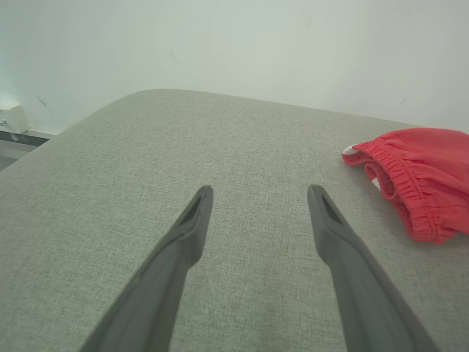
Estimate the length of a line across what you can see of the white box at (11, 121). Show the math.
Actual span ≈ 9.9 cm
Edge pixels: (2, 102), (17, 133)
Apparent span = sqrt((17 - 2)^2 + (133 - 102)^2) = 34 px
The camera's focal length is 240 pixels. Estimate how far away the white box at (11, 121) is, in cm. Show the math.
Distance = focal length * actual span / apparent span = 240 * 9.9 / 34 = 69.9 cm
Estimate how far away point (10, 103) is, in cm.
71.2
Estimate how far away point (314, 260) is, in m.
0.18
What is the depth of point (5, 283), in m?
0.15
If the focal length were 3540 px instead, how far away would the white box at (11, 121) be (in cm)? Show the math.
Distance = focal length * actual span / apparent span = 3540 * 9.9 / 34 = 1030.8 cm
